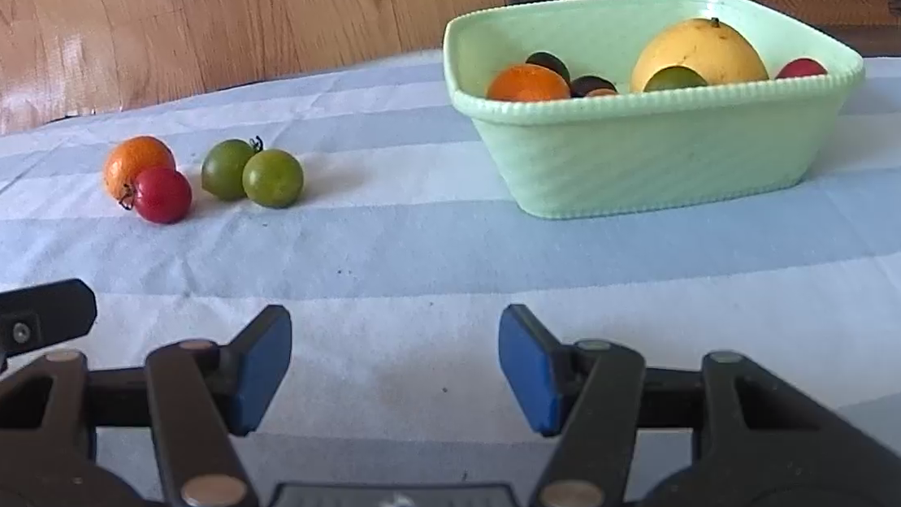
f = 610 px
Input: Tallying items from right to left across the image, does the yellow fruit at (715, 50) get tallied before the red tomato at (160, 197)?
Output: yes
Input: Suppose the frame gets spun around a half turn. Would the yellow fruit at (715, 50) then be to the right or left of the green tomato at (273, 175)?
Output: left
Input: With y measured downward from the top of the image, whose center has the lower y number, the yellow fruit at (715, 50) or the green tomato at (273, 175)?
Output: the yellow fruit
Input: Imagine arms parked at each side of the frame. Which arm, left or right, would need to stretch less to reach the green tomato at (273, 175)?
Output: left
